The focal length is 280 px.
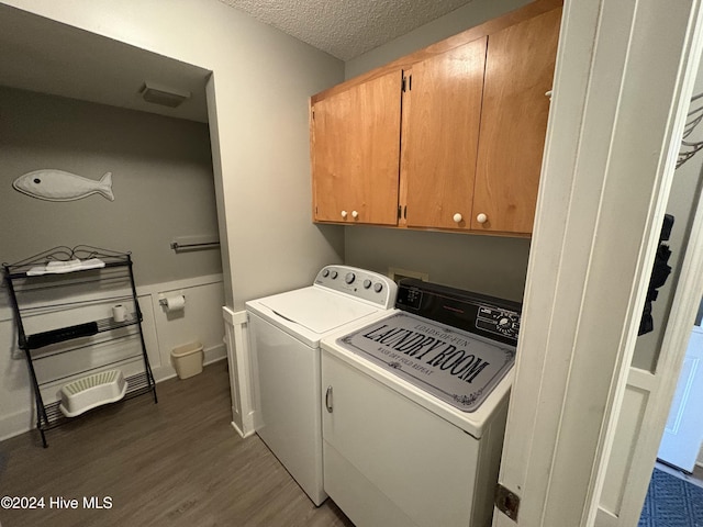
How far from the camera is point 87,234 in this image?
6.48 feet

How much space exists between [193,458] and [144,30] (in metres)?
2.22

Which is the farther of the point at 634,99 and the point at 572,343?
the point at 572,343

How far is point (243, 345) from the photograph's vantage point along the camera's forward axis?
1728mm

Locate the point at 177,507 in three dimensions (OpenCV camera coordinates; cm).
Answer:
(-87, 123, 140)

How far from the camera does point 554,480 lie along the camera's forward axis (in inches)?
18.4

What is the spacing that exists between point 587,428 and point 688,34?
0.52 metres

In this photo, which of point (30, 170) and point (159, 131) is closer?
point (30, 170)

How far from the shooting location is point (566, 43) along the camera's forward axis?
0.40 meters

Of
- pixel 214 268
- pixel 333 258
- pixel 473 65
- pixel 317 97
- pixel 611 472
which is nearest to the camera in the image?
pixel 473 65

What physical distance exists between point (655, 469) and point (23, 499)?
3.49 metres

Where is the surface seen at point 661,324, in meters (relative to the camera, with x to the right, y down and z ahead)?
(1.23, 0.24, 1.11)

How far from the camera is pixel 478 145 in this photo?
1083 millimetres

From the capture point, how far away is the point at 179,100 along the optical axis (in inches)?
70.0

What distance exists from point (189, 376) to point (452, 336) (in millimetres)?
2307

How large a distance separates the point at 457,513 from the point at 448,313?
724mm

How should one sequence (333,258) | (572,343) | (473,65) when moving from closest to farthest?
(572,343), (473,65), (333,258)

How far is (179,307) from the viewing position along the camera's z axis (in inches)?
92.4

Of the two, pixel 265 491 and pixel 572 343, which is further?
pixel 265 491

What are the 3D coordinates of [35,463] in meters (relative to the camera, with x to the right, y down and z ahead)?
(-1.85, 1.17, 1.64)

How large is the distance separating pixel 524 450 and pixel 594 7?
68 centimetres

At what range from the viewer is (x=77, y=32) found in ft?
3.64

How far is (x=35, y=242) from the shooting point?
181 cm
